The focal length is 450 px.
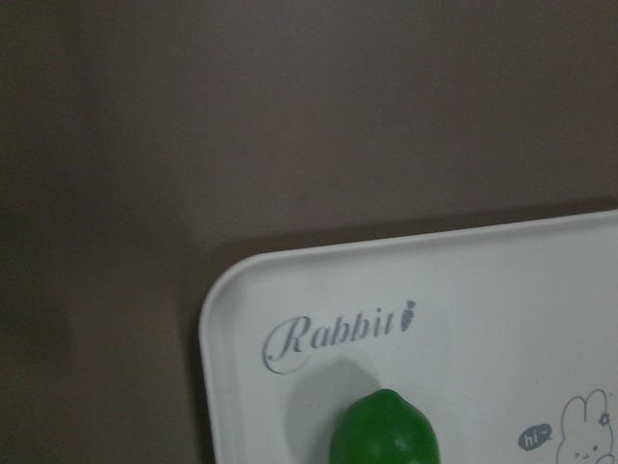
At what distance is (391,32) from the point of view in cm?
22.8

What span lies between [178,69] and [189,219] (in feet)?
0.216

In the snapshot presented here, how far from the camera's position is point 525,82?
0.853ft

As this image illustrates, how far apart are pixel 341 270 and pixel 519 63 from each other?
0.158m

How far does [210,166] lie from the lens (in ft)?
0.670

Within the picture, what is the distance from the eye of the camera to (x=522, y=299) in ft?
0.901

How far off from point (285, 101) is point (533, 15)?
16.0cm

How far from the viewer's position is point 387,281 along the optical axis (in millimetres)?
241

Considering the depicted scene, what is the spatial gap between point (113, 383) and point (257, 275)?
0.079 m

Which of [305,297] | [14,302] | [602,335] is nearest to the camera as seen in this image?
[14,302]

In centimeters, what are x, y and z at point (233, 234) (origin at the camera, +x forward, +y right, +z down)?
(21.1, -3.6, 0.0)

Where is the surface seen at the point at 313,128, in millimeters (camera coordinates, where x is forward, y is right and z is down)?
(219, 2, -52)

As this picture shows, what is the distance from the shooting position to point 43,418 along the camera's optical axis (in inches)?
7.54

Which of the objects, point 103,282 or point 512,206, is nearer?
point 103,282

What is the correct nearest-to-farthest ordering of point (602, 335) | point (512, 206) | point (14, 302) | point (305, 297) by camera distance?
point (14, 302) < point (305, 297) < point (512, 206) < point (602, 335)

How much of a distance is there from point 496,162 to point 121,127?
20.0 centimetres

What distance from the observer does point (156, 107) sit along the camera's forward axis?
0.635 feet

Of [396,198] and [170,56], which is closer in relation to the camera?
[170,56]

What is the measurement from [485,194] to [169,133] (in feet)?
0.574

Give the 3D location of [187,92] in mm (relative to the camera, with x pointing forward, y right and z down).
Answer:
(197, -53, -62)

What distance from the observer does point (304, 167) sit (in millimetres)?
220

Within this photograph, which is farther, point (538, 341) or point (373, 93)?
point (538, 341)

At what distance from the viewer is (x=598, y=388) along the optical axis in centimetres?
30.6
